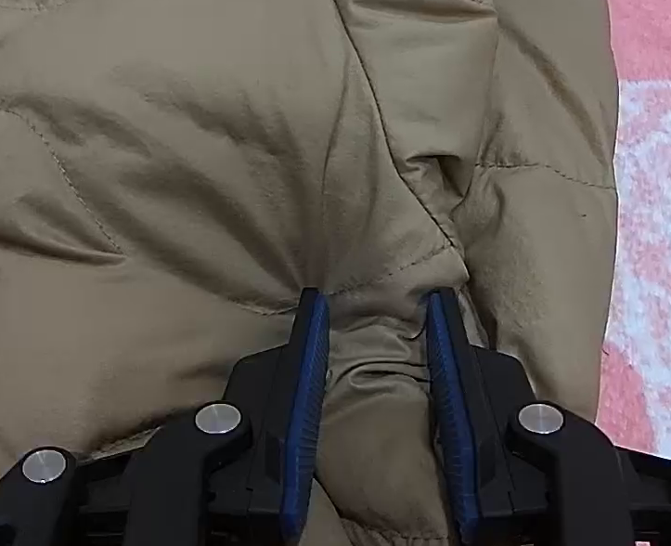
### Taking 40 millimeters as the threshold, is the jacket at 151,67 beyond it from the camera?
yes

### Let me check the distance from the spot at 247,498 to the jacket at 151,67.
78 millimeters

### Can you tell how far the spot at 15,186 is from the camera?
96 millimeters

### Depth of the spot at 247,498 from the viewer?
71 millimeters

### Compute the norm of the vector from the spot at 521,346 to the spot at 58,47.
111 millimeters

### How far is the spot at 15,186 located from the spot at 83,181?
14 millimeters

